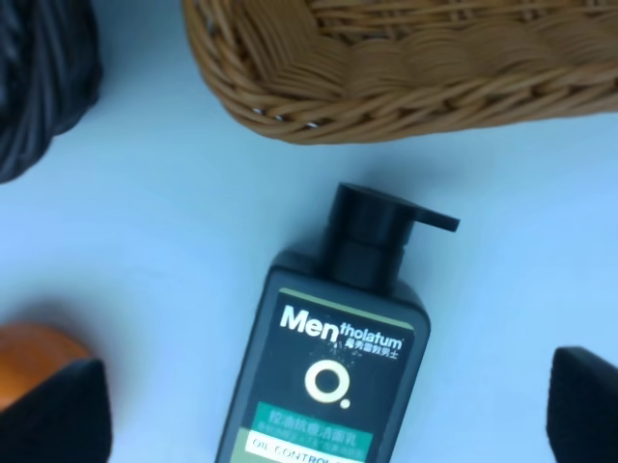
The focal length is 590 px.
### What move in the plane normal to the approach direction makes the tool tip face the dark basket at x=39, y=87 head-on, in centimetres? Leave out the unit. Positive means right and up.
-6.5, 5.2

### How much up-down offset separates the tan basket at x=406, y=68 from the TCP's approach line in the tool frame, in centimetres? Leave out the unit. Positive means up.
4.9

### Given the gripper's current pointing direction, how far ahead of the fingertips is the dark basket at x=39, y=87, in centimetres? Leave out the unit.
4.4

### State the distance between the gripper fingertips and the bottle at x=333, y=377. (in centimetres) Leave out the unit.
9.6

